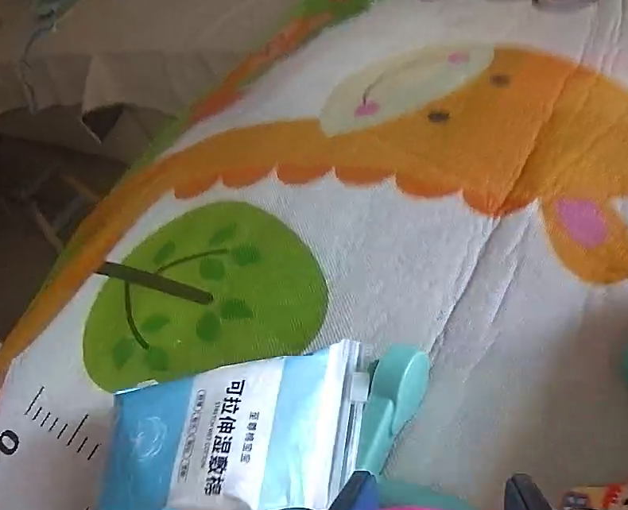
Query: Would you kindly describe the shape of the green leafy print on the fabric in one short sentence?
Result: It is a rounded oval.
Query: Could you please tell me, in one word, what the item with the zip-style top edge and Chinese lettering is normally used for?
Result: Packaging
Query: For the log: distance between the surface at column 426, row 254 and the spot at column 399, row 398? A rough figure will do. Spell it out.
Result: ninety-three millimetres
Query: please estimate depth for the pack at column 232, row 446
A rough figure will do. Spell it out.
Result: two hundred three millimetres
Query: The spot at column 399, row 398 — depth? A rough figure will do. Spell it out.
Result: two hundred twenty millimetres
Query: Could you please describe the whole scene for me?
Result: A white fabric or mat printed with a smiling orange giraffe and a green tree covers most of the view. A blue and white packet with Chinese text lies on it next to a teal object, and the dark tips of the gripper show at the bottom edge. The background at the upper left is dim, with some beige fabric visible.
